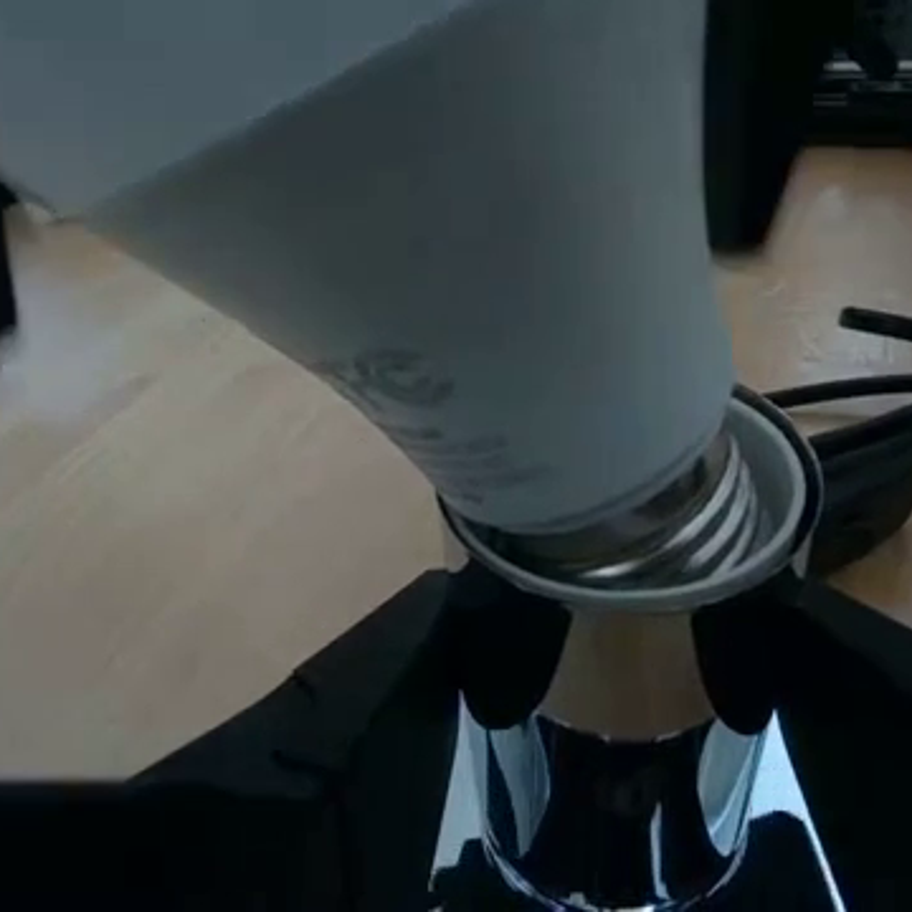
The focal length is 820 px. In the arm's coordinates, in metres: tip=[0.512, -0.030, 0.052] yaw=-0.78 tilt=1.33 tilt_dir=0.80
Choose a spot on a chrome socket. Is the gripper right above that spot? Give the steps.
Chrome socket: at (604, 776)
Going straight down, the gripper lands at: (608, 827)
Offset right in the picture ≈ -0.002 m
Offset up in the picture ≈ -0.020 m, after correcting for the viewing angle (in raw pixels, the point is above the landing spot)
Picture right, in the arm's axes = (cos(yaw), sin(yaw)) = (cos(-0.78), sin(-0.78)) = (0.711, -0.703)
Picture up, in the arm's axes = (-sin(yaw), cos(yaw)) = (0.703, 0.711)
Move = offset right * picture right + offset up * picture up = -0.002 * (0.711, -0.703) + (-0.020) * (0.703, 0.711) = (-0.015, -0.013) m
New position = tip + move = (0.512, -0.030) + (-0.015, -0.013) = (0.497, -0.043) m
Distance to move = sqrt((-0.015)^2 + (-0.013)^2) = 0.01985 m
Lined up (within 0.02 m)? 0.01985 < 0.02, so yes
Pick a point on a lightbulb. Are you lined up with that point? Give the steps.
Lightbulb: at (404, 254)
Going straight down, the gripper lands at: (608, 827)
Offset right in the picture ≈ -0.016 m
Offset up in the picture ≈ -0.028 m, after correcting for the viewing angle (in raw pixels, the point is above the landing spot)
Picture right, in the arm's axes = (cos(yaw), sin(yaw)) = (cos(-0.78), sin(-0.78)) = (0.711, -0.703)
Picture up, in the arm's axes = (-sin(yaw), cos(yaw)) = (0.703, 0.711)
Move = offset right * picture right + offset up * picture up = -0.016 * (0.711, -0.703) + (-0.028) * (0.703, 0.711) = (-0.031, -0.009) m
New position = tip + move = (0.512, -0.030) + (-0.031, -0.009) = (0.481, -0.039) m
Distance to move = sqrt((-0.031)^2 + (-0.009)^2) = 0.032 m
Lined up (within 0.02 m)? 0.032 >= 0.02, so no
